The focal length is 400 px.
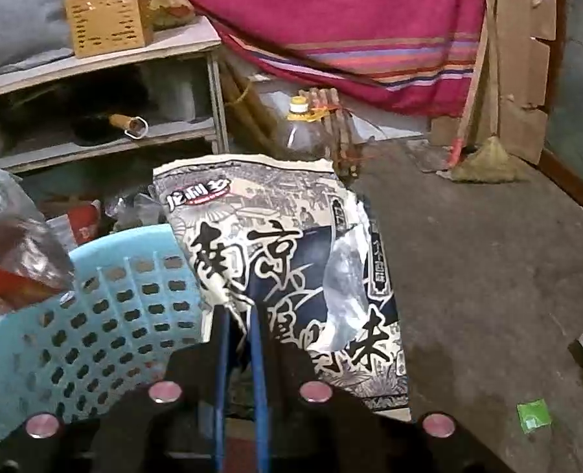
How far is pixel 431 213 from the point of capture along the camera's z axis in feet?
3.845

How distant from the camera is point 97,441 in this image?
0.198 ft

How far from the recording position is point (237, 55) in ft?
3.502

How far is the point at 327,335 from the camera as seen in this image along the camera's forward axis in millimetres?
131

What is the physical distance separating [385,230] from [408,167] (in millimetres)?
378

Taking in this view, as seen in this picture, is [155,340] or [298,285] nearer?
[298,285]

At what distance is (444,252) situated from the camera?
41.09 inches

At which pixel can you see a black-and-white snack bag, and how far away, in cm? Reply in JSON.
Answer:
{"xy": [288, 251], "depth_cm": 14.3}

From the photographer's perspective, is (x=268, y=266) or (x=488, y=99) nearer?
(x=268, y=266)

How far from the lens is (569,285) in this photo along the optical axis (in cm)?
92.1

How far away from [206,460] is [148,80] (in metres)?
0.920

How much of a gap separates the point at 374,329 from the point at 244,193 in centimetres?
7.3

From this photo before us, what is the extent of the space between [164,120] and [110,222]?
34.2 centimetres

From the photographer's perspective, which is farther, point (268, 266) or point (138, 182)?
point (138, 182)

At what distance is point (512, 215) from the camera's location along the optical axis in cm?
115.4

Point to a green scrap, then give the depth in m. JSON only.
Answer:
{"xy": [532, 414], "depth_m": 0.663}

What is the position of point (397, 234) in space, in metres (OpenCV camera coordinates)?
(0.300, -0.003, 1.102)

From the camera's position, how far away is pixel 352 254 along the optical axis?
15.0 cm

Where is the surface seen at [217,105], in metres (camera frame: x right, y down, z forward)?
(-0.144, -0.263, 0.758)
